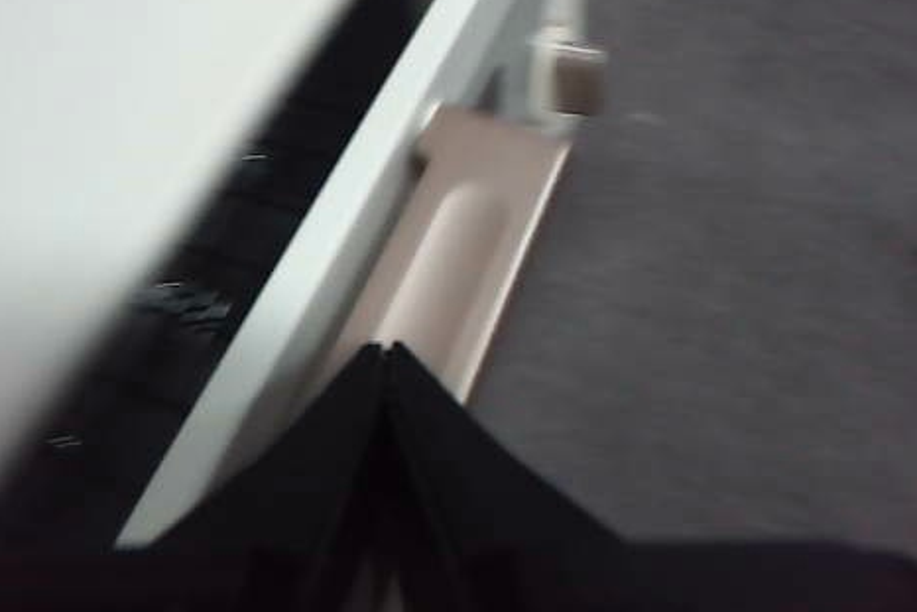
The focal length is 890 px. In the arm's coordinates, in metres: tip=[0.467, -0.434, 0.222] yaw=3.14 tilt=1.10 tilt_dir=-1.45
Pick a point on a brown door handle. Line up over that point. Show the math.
Brown door handle: pixel (455, 254)
Where the gripper would land: (390, 408)
Offset right in the picture ≈ 0.009 m
Offset up in the picture ≈ 0.032 m
Picture right, in the arm's axes = (cos(yaw), sin(yaw)) = (cos(3.14), sin(3.14)) = (-1.000, 0.002)
Picture up, in the arm's axes = (-sin(yaw), cos(yaw)) = (-0.002, -1.000)
Move = offset right · picture right + offset up · picture up = 0.009 · (-1.000, 0.002) + 0.032 · (-0.002, -1.000) = (-0.009, -0.032) m
Goal = tip + move = (0.467, -0.434) + (-0.009, -0.032) = (0.458, -0.466) m
Length of the move = √((-0.009)² + (-0.032)²) = 0.033 m
Lined up to begin with (within 0.02 m)? 0.033 ≥ 0.02, so no
